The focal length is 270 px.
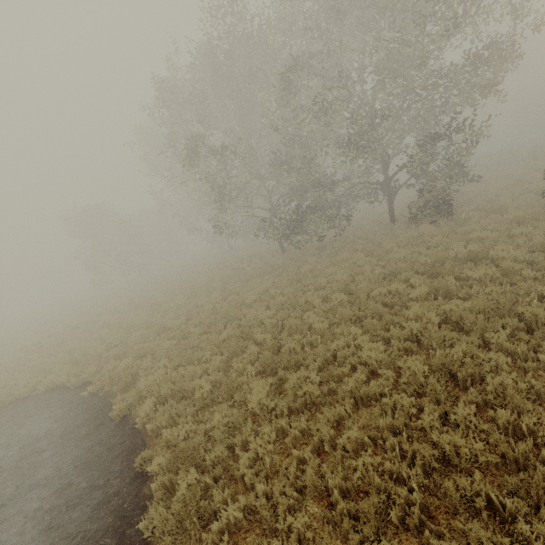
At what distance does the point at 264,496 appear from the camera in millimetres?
4301

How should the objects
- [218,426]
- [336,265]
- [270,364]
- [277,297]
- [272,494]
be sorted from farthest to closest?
[336,265] > [277,297] > [270,364] > [218,426] > [272,494]

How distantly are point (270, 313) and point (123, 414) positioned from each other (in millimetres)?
5714

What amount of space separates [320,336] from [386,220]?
715 inches

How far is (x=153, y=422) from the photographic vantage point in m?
6.88

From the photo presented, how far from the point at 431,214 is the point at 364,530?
63.4 feet

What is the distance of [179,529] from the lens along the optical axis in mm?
4488

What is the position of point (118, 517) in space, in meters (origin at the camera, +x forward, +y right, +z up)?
(5.08, -2.86, -4.56)

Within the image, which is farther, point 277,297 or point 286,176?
point 286,176

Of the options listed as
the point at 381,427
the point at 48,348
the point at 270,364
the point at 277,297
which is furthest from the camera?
the point at 48,348

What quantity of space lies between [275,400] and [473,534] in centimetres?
397

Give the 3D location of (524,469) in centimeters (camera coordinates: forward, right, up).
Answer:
(375, 346, -271)

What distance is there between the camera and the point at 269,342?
845 centimetres

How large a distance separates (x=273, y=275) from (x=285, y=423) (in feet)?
39.0

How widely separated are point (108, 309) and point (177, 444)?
2220 centimetres

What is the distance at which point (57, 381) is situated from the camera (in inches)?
481

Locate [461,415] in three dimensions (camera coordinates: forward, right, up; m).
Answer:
(4.29, 2.97, -2.25)

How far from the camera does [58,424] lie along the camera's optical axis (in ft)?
29.8

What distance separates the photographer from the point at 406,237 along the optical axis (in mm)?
14453

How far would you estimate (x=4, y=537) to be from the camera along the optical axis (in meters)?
5.52

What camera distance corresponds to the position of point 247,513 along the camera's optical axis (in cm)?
432

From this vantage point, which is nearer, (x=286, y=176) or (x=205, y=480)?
(x=205, y=480)

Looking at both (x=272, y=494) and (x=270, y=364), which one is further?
(x=270, y=364)
